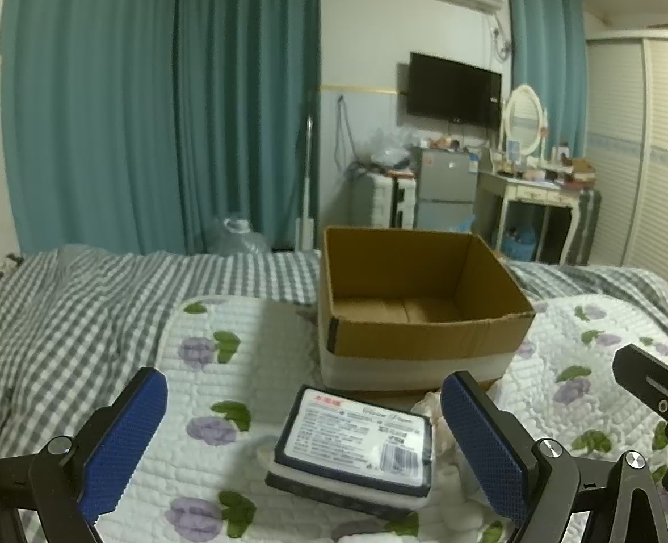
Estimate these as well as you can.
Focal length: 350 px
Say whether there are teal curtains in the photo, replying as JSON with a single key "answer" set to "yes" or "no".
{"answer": "yes"}
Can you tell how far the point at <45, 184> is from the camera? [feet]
~2.4 feet
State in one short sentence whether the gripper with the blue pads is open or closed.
The gripper is open.
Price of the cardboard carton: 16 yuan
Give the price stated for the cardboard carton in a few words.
16 yuan
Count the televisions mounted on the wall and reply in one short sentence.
There is one television on the wall.
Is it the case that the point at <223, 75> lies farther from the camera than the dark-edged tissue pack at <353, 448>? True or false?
true
